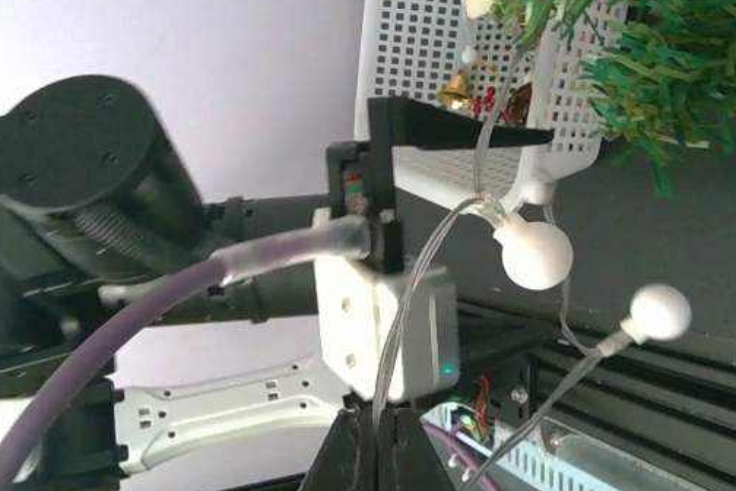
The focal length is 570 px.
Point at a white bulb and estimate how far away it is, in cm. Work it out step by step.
Location: (662, 311)
Edges: (653, 284), (658, 339)
Span in pixels = sqrt((658 - 653)^2 + (339 - 284)^2) = 55 px
Physical span ≈ 2.7 cm
Distance from the camera = focal length * physical span / span in pixels = 570 * 2.7 / 55 = 28.0 cm
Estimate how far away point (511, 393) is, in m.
0.524
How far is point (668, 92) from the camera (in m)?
0.151
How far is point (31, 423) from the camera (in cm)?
12.0
